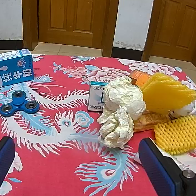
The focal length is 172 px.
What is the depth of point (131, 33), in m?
1.668
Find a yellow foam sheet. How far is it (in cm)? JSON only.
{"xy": [166, 94], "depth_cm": 22.3}
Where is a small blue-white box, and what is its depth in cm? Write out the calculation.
Position in the image: (96, 100)
Edges: (93, 111), (99, 81)
Size in pixels = √((99 - 93)² + (111 - 81)²) = 31 px
True size ≈ 5.4 cm
Depth = focal length · true size / size in pixels = 172 · 5.4 / 31 = 30.0 cm
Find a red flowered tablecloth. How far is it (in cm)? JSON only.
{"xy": [69, 181], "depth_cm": 19.7}
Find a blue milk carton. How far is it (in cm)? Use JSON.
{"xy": [8, 72], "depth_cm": 34.3}
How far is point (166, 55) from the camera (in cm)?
198.2
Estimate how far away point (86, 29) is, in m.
1.899
